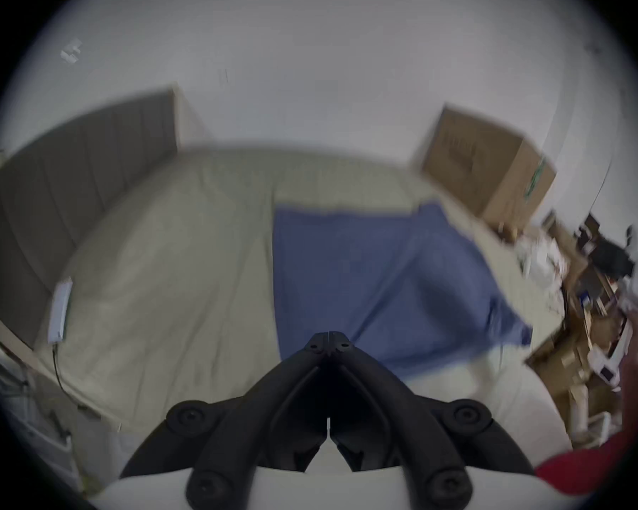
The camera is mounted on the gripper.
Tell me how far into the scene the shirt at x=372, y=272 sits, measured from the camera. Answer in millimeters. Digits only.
397
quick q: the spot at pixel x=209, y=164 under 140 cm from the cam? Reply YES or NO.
YES.
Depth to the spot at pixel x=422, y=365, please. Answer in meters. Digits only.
0.264
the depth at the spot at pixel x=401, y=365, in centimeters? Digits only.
26.1
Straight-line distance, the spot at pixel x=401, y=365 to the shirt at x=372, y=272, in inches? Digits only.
7.5
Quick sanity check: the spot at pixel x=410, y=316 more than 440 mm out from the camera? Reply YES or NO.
NO.
